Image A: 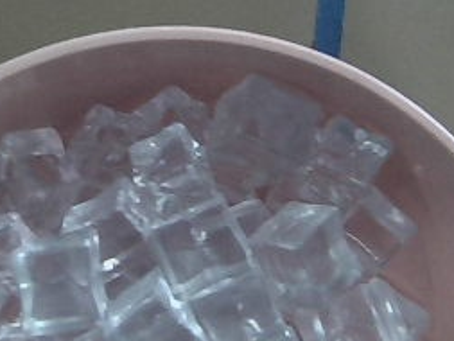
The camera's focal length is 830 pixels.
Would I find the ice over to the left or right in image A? left
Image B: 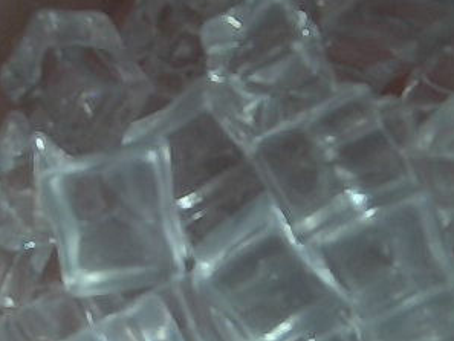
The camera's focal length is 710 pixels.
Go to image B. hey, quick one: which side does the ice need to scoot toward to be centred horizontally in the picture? right
